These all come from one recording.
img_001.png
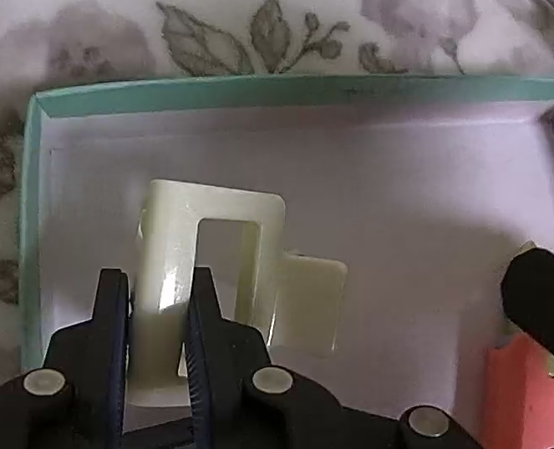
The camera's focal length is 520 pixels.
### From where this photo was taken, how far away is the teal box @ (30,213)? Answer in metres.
approximately 0.13 meters

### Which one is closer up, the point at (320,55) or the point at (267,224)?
the point at (267,224)

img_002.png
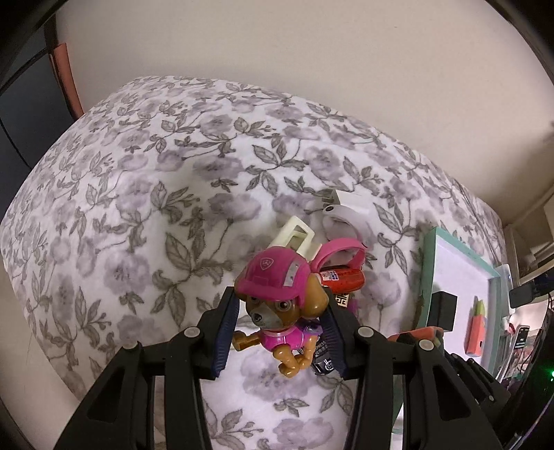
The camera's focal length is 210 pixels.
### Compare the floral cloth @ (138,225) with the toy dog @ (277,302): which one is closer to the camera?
the toy dog

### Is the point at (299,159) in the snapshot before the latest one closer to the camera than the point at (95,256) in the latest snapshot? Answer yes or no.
yes

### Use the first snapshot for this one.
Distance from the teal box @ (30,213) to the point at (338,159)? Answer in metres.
approximately 0.11 meters

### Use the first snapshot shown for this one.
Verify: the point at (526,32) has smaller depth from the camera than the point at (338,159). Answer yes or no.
no

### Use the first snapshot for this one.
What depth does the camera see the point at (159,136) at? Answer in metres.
approximately 0.17 meters

